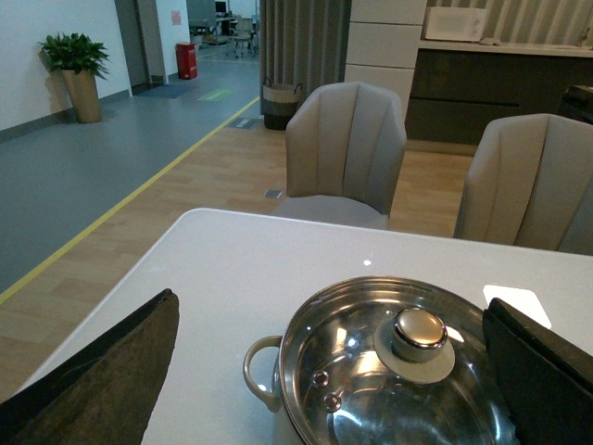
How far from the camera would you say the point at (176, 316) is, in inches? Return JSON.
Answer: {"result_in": 4}
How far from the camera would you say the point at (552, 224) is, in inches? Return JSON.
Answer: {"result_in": 45}
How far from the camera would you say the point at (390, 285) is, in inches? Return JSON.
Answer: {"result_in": 17}
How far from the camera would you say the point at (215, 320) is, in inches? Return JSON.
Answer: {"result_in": 23}
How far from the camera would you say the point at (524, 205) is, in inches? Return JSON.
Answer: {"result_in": 46}
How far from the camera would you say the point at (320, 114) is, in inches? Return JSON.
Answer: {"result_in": 59}
